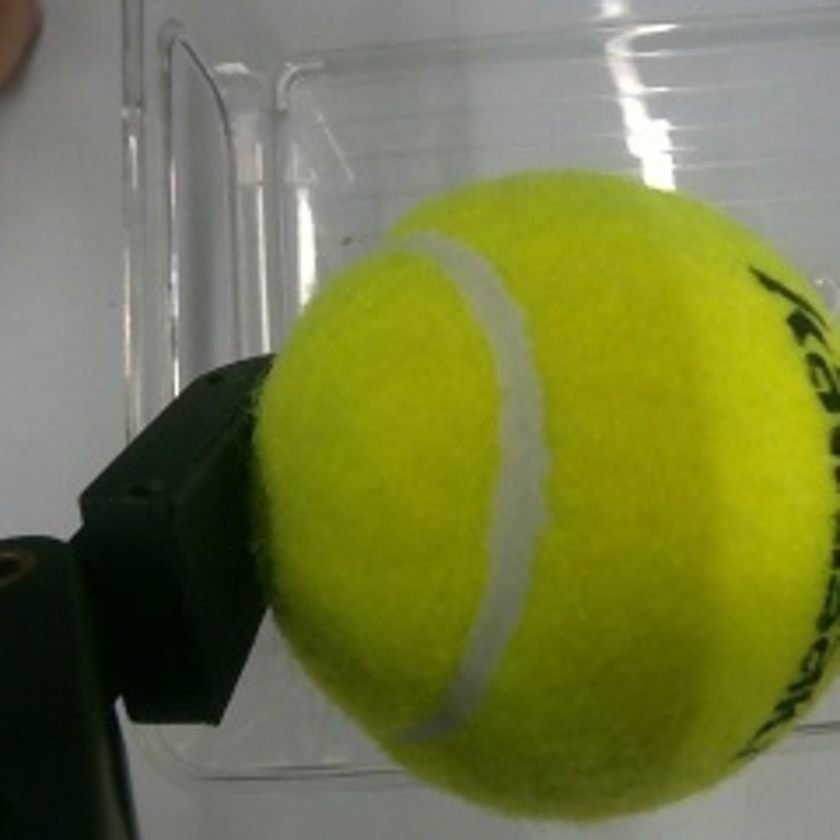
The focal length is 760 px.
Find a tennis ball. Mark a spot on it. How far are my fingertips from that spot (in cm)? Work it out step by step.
Where the fingertips would meet: pixel (552, 463), depth ≈ 11.2 cm
Tennis ball: pixel (572, 460), depth ≈ 6.5 cm
Ahead = object depth - fingertip depth = 6.5 - 11.2 = -4.7 cm
Right of the fingertips ≈ -0.2 cm
Down from the fingertips ≈ -0.3 cm
Straight-line distance = √(ahead² + right² + down²) = √((-4.7)² + (-0.2)² + (-0.3)²) = 4.7 cm
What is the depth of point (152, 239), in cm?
19.7
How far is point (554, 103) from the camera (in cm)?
20.2
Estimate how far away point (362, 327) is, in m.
0.076
